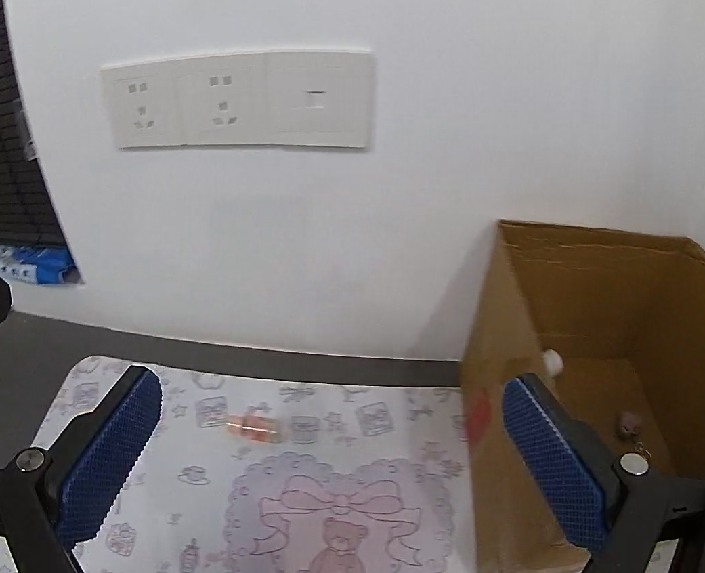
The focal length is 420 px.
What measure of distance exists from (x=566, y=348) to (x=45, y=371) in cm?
71.8

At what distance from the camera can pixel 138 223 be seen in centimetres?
41.2

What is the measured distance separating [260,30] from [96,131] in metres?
0.20

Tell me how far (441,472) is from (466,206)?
0.916 ft

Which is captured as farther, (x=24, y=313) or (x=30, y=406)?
(x=24, y=313)

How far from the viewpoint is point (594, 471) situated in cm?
6.7

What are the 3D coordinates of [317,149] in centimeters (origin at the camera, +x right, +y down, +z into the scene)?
(-3.0, -12.0, 34.8)

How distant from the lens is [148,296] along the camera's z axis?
1.599 feet

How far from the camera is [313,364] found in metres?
0.52

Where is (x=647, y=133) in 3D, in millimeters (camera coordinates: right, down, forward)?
(287, -140, 303)

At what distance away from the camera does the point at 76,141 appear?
0.34 m

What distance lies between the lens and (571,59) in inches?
10.69

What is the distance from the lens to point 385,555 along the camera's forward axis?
0.34 meters

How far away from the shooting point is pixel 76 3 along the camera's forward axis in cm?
24.5

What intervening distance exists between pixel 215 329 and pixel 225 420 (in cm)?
12.7

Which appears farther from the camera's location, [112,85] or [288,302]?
[288,302]

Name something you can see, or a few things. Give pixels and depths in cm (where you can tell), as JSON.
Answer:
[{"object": "white cap", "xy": [553, 362]}, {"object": "bottle", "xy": [254, 427], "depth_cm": 42.8}, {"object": "small pink charm", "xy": [628, 422], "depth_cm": 41.5}, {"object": "box", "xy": [491, 436], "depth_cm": 35.0}, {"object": "mat", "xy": [206, 538], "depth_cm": 34.2}]

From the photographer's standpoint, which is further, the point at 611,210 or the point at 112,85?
the point at 611,210
